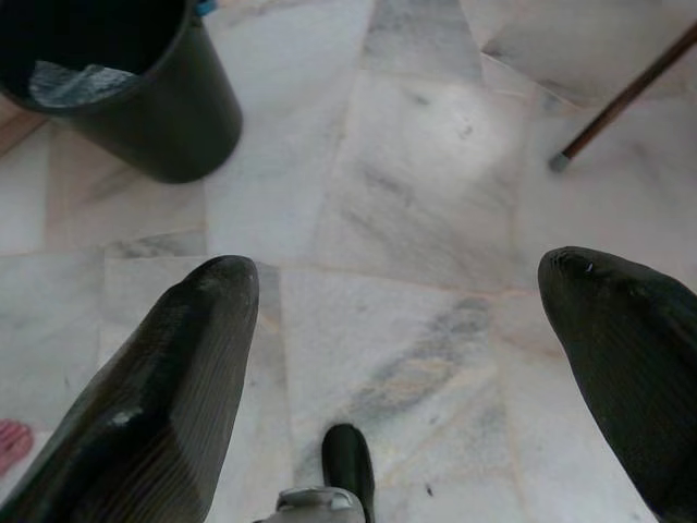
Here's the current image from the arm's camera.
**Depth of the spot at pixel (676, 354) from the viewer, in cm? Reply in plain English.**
From the lens, the spot at pixel (676, 354) is about 6.0 centimetres away.

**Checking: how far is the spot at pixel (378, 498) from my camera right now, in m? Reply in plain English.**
Looking through the camera, the spot at pixel (378, 498) is about 0.636 metres away.

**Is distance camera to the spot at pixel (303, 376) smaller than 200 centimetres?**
yes

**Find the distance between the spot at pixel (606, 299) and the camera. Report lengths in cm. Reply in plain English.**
The distance from the camera to the spot at pixel (606, 299) is 7.5 centimetres.

